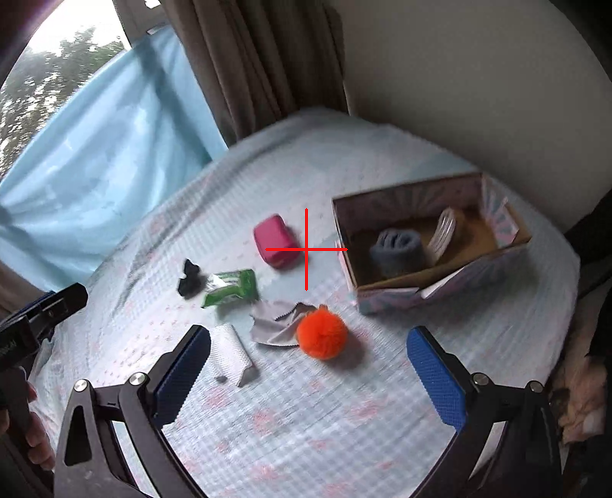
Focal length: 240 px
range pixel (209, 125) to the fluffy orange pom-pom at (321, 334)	36.1 inches.
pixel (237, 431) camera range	11.6 inches.
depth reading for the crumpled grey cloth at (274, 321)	14.9 inches.
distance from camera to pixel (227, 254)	19.4 inches.
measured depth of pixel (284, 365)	13.6 inches.
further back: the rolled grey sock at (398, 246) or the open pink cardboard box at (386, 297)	The rolled grey sock.
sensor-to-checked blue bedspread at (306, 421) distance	11.3 inches.
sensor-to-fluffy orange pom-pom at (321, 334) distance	11.7 inches.
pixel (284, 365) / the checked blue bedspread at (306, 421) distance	3.9 inches.
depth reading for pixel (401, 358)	11.9 inches.
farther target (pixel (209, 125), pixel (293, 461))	Pixel (209, 125).
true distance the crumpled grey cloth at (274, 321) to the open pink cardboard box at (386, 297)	7.4 inches.
